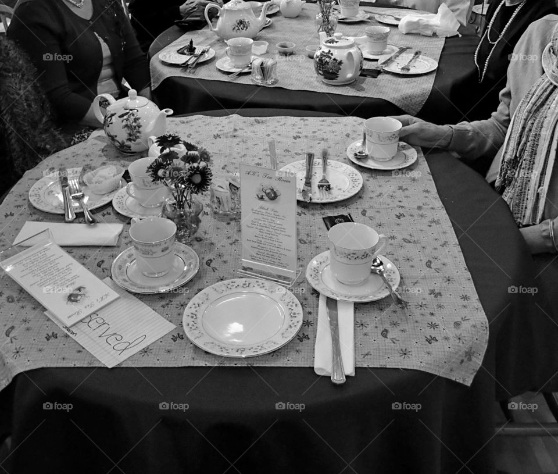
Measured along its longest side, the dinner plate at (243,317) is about nineteen centimetres.
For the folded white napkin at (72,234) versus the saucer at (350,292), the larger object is the folded white napkin.
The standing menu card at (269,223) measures nine centimetres across.
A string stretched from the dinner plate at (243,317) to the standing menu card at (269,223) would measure seventeen centimetres.
